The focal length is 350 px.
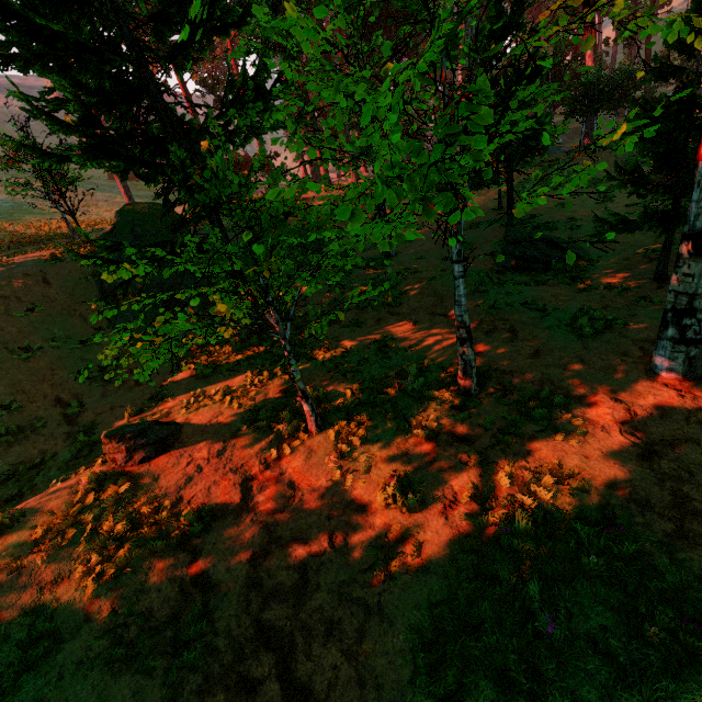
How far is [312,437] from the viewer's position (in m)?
7.38

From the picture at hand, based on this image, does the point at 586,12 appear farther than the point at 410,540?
No

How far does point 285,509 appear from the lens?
602 centimetres

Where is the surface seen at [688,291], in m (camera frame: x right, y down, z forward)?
(5.47, -0.97, 5.70)

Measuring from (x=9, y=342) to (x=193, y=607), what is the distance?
11296mm

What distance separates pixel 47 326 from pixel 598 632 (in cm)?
1595

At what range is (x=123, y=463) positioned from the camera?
7.22m

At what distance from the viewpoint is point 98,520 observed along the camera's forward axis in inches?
239

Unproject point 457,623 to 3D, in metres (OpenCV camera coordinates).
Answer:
(1.22, 3.11, 4.01)

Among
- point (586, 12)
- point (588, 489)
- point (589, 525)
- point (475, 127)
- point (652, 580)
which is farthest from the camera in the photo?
point (588, 489)

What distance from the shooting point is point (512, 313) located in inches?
375

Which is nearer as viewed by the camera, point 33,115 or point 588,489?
point 588,489

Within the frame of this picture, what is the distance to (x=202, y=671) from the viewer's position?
4.24 m

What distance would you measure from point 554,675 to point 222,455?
6.15 metres

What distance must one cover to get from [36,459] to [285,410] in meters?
7.36

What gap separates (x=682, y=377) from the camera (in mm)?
6215

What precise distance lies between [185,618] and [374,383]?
5.32 meters

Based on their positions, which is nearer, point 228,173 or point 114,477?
point 228,173

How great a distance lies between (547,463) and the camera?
545 cm

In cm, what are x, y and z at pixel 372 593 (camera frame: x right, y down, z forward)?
(28, 315, 455)

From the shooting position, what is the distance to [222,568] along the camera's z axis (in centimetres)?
528

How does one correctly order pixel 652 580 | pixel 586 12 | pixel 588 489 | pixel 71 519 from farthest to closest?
pixel 71 519 > pixel 588 489 > pixel 652 580 > pixel 586 12

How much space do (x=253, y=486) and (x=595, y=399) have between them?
6.44m
